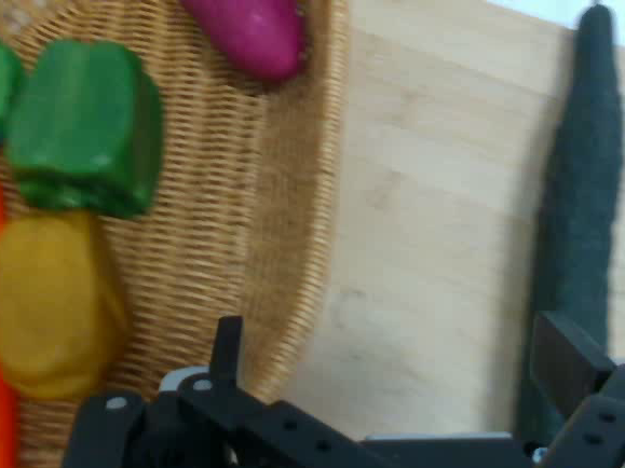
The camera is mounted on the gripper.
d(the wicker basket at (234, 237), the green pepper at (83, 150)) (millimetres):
85
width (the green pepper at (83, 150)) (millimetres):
72
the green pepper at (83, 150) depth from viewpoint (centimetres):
28.9
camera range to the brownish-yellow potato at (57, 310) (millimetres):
278
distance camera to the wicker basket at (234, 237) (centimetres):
33.1
